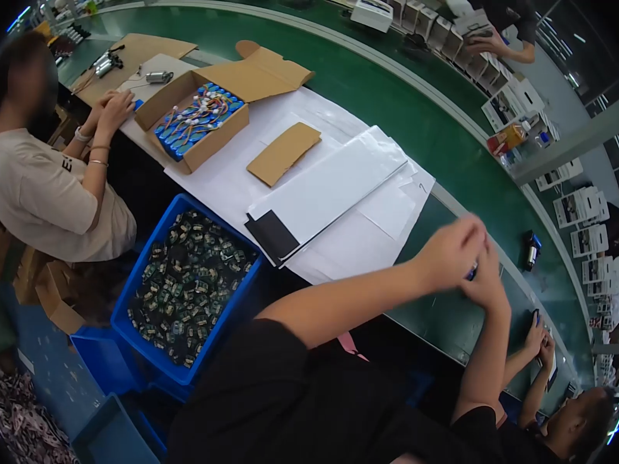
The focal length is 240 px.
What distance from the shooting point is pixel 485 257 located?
15.01 inches

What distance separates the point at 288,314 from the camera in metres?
0.29

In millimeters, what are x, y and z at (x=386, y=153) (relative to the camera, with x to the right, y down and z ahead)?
(170, -175, 485)

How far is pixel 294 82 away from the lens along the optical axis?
1.657 ft

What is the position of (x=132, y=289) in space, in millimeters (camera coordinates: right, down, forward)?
(-448, 141, 466)

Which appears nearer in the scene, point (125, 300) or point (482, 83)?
point (125, 300)

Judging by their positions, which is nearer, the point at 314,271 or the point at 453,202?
the point at 314,271

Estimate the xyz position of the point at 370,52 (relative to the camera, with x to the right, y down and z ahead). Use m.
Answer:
(0.201, -0.588, 0.593)

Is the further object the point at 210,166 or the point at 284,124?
the point at 284,124

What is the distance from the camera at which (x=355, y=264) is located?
1.434 feet

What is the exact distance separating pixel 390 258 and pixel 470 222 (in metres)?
0.21

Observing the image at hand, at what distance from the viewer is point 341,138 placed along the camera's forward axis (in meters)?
0.50

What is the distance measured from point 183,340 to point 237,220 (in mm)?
346

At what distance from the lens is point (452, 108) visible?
59.8cm

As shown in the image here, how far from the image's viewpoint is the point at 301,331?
286 mm

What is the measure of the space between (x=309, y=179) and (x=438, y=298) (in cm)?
40.5

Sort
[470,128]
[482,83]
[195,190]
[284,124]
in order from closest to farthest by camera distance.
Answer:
[195,190], [284,124], [470,128], [482,83]

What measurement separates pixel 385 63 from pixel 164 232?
2.667 ft

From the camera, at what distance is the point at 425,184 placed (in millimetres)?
510

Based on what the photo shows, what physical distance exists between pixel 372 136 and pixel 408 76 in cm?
35.0

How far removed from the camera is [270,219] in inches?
16.15

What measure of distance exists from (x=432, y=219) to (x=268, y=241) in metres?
0.36

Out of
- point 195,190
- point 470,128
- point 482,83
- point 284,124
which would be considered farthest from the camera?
point 482,83
